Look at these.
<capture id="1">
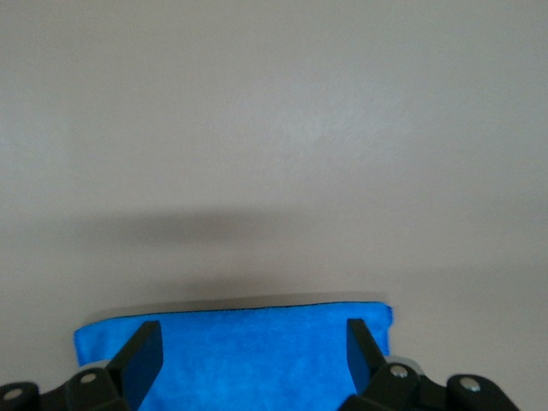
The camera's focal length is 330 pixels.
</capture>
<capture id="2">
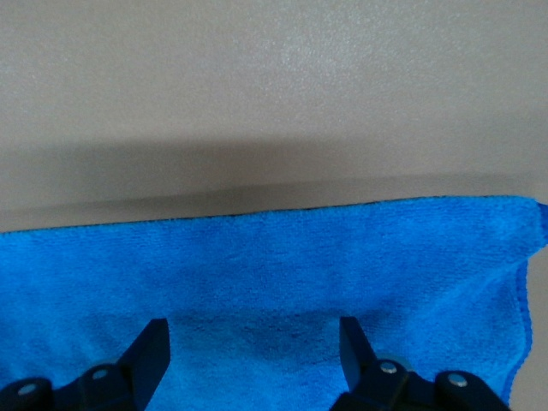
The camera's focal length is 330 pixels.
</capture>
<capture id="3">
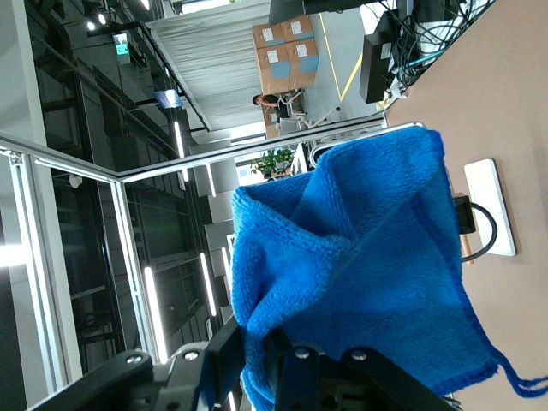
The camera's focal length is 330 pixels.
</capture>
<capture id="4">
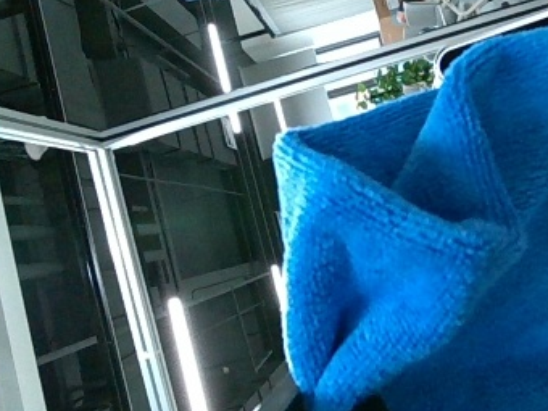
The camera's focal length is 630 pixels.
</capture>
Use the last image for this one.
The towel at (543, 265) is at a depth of 14.3 centimeters.
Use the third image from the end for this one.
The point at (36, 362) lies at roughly 16.0 centimeters from the camera.
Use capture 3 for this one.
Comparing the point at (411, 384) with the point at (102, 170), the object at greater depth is the point at (102, 170).
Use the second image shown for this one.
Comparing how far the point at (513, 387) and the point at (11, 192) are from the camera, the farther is the point at (513, 387).
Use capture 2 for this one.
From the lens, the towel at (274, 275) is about 14.4 centimeters away.
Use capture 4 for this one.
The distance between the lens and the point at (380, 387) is 12.7 centimeters.
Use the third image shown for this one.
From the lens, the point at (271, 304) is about 12.2 centimeters away.
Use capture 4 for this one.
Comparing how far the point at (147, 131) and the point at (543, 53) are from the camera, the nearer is the point at (543, 53).
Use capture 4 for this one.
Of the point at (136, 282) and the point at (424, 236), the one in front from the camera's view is the point at (424, 236).
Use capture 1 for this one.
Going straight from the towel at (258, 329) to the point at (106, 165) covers 20.6 centimeters.
